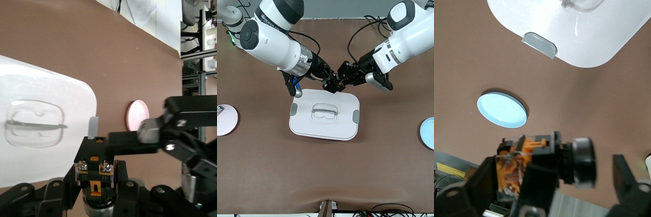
(1) Is the switch at [521, 162] to the gripper's left or to its right?
A. right B. left
Solution: B. left
